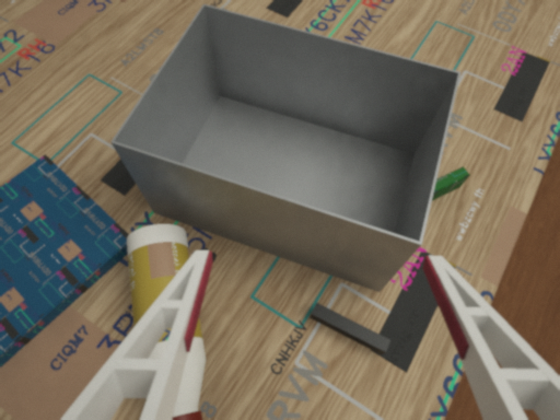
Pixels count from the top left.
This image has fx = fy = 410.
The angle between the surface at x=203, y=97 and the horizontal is 90 degrees.
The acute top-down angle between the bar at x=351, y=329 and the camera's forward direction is 64 degrees.
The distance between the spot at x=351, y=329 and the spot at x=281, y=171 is 158 mm.
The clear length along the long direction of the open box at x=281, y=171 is 205 mm.
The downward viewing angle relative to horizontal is 64 degrees.
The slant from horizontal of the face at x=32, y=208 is 0 degrees.
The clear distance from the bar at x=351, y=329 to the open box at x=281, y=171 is 30 mm.
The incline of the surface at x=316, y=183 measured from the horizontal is 0 degrees.
